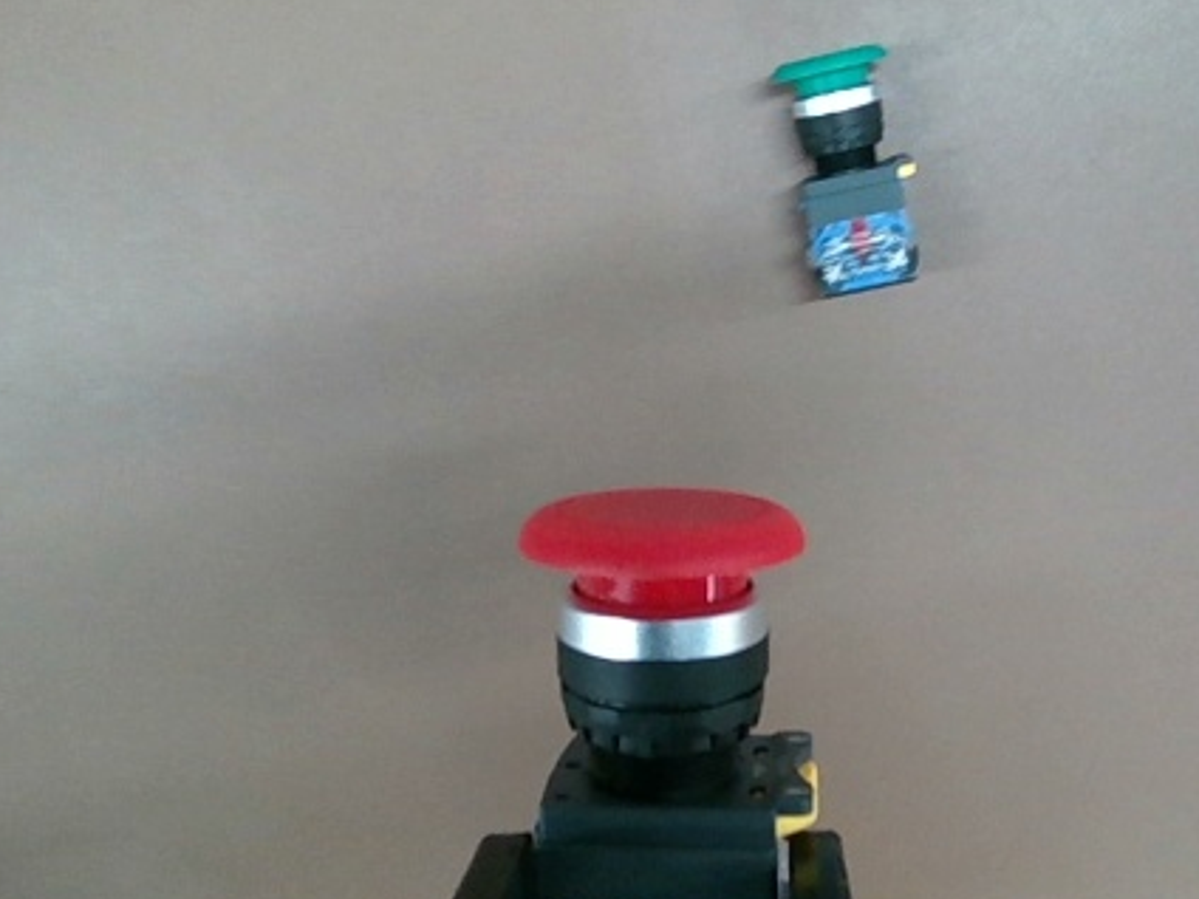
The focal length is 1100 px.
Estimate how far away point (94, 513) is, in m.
0.447
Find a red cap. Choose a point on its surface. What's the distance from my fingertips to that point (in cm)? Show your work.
Where the fingertips would meet: at (658, 889), depth ≈ 16.4 cm
Red cap: at (663, 535), depth ≈ 14.5 cm
Ahead = object depth - fingertip depth = 14.5 - 16.4 = -1.9 cm
Right of the fingertips ≈ 0.2 cm
Down from the fingertips ≈ -5.4 cm
Distance = sqrt(ahead^2 + right^2 + down^2) = sqrt((-1.9)^2 + 0.2^2 + (-5.4)^2) = 5.7 cm
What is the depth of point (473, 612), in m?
0.447
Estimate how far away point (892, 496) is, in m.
0.420
